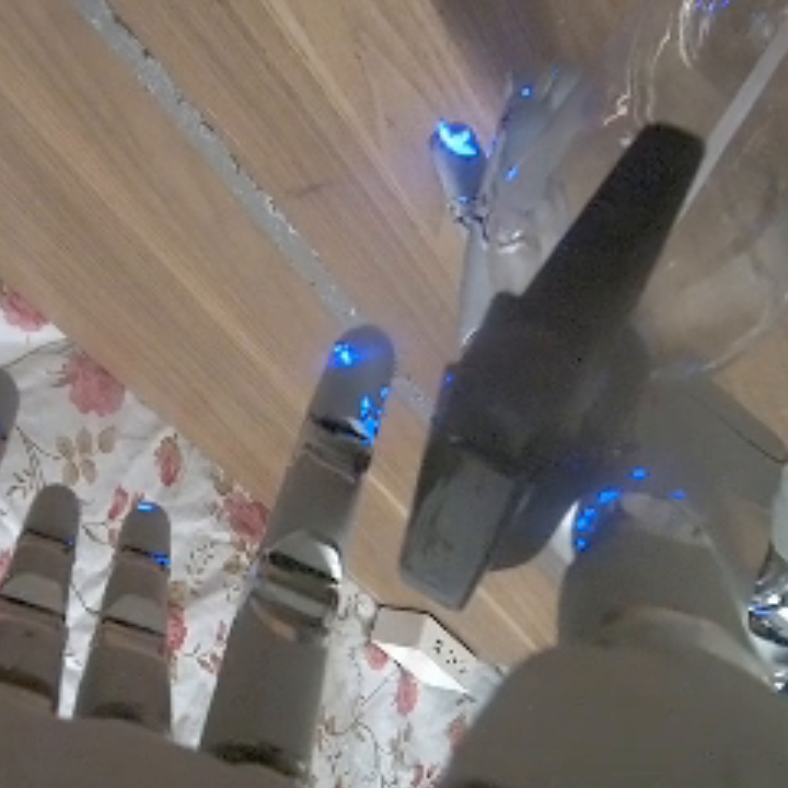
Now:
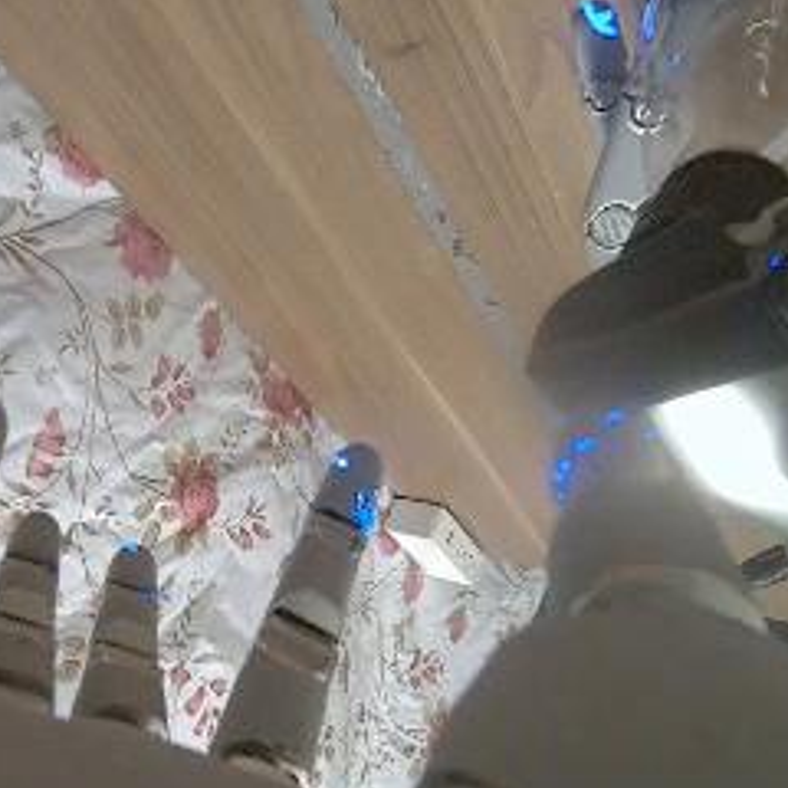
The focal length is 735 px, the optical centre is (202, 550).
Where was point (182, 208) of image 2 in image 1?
[126, 345]
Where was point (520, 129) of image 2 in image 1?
[433, 256]
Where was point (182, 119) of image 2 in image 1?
[111, 265]
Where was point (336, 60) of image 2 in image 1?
[246, 204]
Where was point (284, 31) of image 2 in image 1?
[191, 181]
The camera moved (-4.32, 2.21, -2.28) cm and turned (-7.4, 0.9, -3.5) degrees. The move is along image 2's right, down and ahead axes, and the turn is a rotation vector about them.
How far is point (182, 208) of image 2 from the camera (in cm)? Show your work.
Match in image 1: (126, 345)
Lens distortion: small, but non-square pixels can throw off triangulation
Estimated depth ≈ 58.7 cm
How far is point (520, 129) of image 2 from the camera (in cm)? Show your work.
Match in image 1: (433, 256)
Lens distortion: small, but non-square pixels can throw off triangulation
Estimated depth ≈ 38.9 cm
